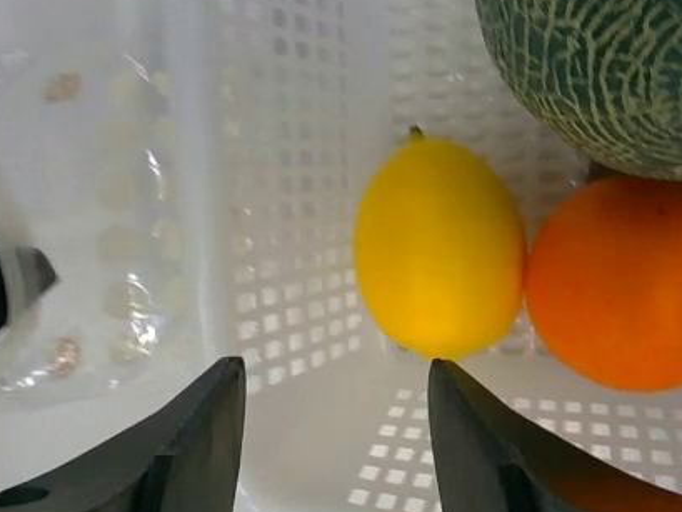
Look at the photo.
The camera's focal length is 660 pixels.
Question: Could you tell me the width of the lemon? Tell me briefly.
Answer: Probably around 0.065 m.

Question: Depth check: which is nearer the camera, the lemon or the orange fruit at pixel x=644, y=286? Tell me briefly.
Answer: Going with the orange fruit.

Question: Judging from the image, how far is the orange fruit at pixel x=644, y=286 from the lemon at pixel x=441, y=252? Tell me briefly.
Answer: About 0.067 m apart.

